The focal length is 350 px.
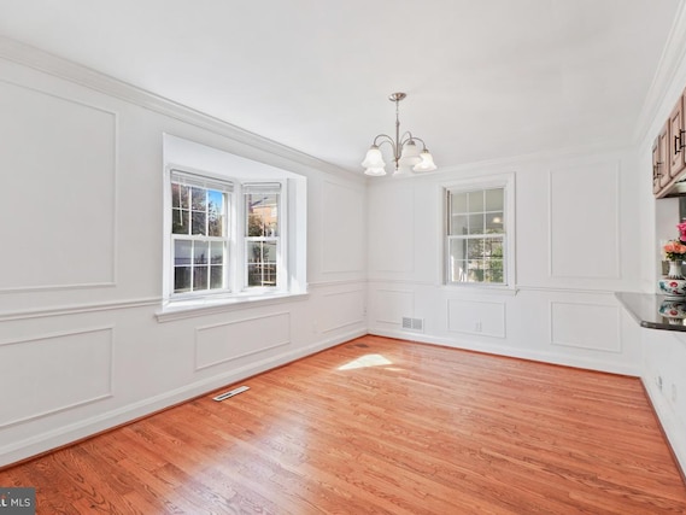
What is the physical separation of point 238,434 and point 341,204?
11.5 feet

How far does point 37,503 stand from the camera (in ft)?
6.09

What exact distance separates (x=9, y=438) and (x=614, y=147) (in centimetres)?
598

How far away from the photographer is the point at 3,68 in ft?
7.12

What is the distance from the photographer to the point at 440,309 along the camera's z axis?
17.1 feet

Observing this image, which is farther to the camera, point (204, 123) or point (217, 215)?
point (217, 215)

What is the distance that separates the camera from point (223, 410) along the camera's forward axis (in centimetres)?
302

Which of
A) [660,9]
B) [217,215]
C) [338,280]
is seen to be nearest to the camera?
[660,9]

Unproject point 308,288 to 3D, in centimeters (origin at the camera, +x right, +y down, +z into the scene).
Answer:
(-47, 42, 468)

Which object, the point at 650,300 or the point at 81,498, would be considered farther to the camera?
the point at 650,300

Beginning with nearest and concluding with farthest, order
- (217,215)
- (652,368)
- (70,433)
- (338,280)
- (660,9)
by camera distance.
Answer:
1. (660,9)
2. (70,433)
3. (652,368)
4. (217,215)
5. (338,280)

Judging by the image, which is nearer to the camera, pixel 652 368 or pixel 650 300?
pixel 650 300

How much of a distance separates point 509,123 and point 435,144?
31.9 inches

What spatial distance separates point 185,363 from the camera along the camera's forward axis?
3201 millimetres

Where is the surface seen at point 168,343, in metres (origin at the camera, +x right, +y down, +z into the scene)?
(-1.54, 0.75, 3.07)

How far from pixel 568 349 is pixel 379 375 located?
93.0 inches

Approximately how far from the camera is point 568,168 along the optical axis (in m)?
4.29

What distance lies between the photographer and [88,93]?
8.34ft

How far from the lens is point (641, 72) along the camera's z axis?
8.34 feet

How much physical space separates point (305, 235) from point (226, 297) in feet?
4.15

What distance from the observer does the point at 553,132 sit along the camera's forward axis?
3752 millimetres

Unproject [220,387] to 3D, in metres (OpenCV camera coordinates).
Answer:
(-1.23, 1.30, 3.49)

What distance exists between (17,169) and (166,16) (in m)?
1.39
